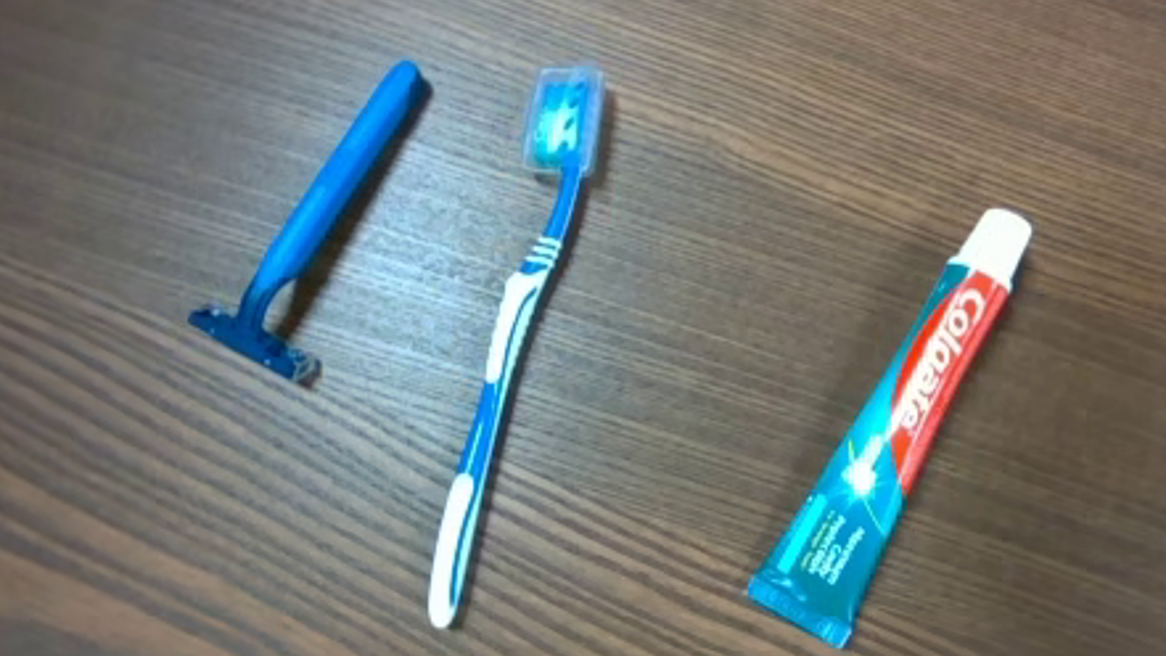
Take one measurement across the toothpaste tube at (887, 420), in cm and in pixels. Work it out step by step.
Real span ~ 14.0 cm
Edge pixels: (793, 623), (981, 218)
Apparent span = sqrt((981 - 793)**2 + (623 - 218)**2) = 447 px
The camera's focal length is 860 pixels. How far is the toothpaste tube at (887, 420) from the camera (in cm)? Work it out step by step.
Distance = focal length * real span / apparent span = 860 * 14.0 / 447 = 26.9 cm
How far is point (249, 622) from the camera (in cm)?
28.1
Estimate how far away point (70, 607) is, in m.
0.283
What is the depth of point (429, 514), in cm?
28.2
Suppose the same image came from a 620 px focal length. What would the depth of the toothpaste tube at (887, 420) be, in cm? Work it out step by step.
Distance = focal length * real span / apparent span = 620 * 14.0 / 447 = 19.4 cm
